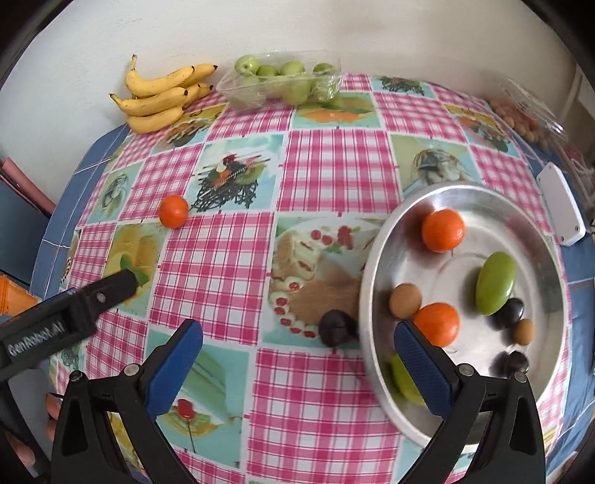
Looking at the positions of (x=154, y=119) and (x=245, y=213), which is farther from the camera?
(x=154, y=119)

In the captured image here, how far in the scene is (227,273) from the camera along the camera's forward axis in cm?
20.3

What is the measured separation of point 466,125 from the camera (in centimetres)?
23.2

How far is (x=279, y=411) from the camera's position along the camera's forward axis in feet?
0.491

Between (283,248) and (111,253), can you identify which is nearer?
(283,248)

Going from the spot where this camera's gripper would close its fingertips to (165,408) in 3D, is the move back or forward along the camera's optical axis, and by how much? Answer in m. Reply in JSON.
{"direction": "back", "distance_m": 0.068}

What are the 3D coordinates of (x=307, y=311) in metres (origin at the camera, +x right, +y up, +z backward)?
(0.009, -0.045, -0.179)

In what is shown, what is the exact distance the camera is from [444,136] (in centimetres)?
22.7

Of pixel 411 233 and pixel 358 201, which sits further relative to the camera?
pixel 358 201

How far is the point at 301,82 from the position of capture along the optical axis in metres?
0.238

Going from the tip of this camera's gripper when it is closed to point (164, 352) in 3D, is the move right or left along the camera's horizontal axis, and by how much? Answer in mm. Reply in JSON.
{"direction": "left", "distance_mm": 54}

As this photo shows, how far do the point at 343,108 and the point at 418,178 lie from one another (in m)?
0.155

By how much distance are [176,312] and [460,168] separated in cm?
35.1

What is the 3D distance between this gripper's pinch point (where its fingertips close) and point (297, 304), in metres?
0.054

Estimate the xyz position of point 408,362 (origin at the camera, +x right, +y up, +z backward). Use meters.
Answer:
(0.051, -0.049, -0.087)

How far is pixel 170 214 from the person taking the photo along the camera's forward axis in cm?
21.0

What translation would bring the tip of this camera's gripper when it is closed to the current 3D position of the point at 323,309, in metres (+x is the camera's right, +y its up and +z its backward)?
(0.021, -0.006, -0.048)

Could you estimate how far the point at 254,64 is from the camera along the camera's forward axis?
0.276 metres

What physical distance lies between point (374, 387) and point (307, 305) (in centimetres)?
8.4

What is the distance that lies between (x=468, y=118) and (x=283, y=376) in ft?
1.451

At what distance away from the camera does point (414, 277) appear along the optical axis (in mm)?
173

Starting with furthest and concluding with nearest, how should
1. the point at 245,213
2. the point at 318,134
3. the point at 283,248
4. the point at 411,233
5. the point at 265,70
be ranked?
1. the point at 265,70
2. the point at 318,134
3. the point at 245,213
4. the point at 283,248
5. the point at 411,233

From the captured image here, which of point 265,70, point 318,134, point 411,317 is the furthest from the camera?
point 265,70

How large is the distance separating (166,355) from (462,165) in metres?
0.324

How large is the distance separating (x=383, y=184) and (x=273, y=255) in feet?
0.432

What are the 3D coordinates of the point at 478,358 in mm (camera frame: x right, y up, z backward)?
(158, -89, -136)

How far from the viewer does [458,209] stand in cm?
17.6
